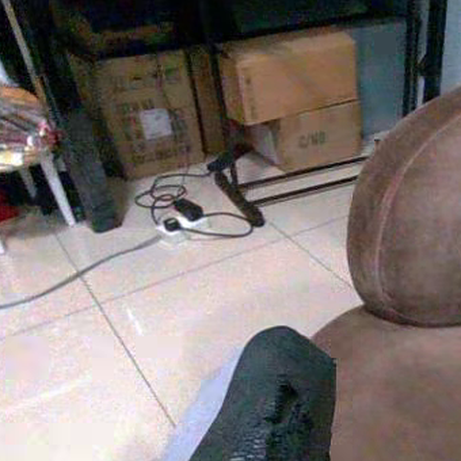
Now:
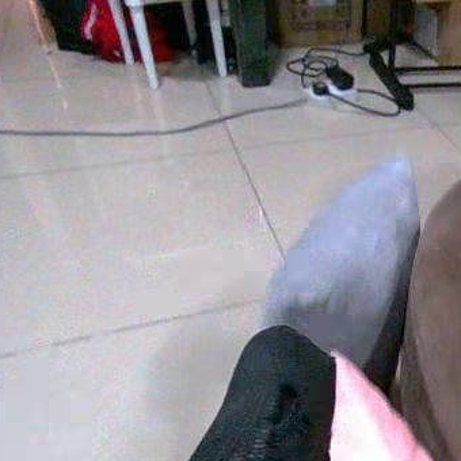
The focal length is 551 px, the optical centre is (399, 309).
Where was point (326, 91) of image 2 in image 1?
[177, 226]
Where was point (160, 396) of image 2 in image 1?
out of view
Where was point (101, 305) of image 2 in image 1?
out of view
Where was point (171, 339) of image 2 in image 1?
out of view
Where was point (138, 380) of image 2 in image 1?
out of view
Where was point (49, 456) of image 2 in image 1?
out of view
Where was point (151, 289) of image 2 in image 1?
out of view
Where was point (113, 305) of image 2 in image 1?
out of view
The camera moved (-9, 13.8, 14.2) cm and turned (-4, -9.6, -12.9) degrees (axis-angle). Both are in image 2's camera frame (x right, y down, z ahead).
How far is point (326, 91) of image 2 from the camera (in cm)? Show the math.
Same point in image 1: (177, 226)
Lens distortion: small
Without the rotation = (177, 226) rotated by (4, 9.6, 12.9) degrees = (302, 155)
Disparity in y = 155 - 91 = 64 px
Pixels from centre = 155 - 309 = -154 px
Depth = (focal length · move down - pixels from centre · move ahead) / disparity = (551 · 13.8 - (-154) · 14.2) / 64 = (7603.8 - (-2186.8)) / 64 = 9790.6 / 64 = 153.0 cm
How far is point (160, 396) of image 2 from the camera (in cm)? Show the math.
Same point in image 1: out of view, so can't triangulate
Depth by eye ≈ 81.4 cm
